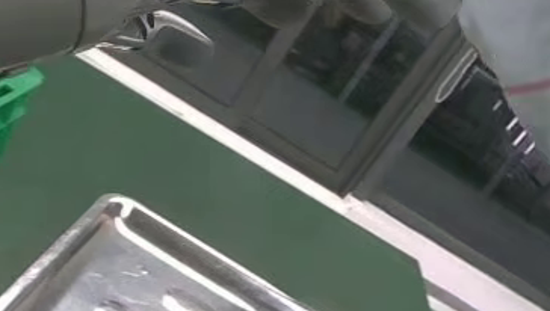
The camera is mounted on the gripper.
### If I drew a straight line from point (254, 123) to point (444, 189), how long would it be (feet)? A rough figure will do. Return JSON.
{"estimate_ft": 3}

### Which one is deeper in the image, point (444, 189) or point (32, 231)? Return JSON.
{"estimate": "point (444, 189)"}

### please estimate depth for point (432, 227)
(in feet) A rough figure will do. Return JSON.
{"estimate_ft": 9}

### Where along the depth axis is point (328, 169), counting from the camera (feet)? A rough figure will do. Return JSON.
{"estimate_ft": 9}

### Calculate the distance from point (328, 169) to point (460, 159). (in feet) A rough figure will do. Return JSON.
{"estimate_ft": 2}

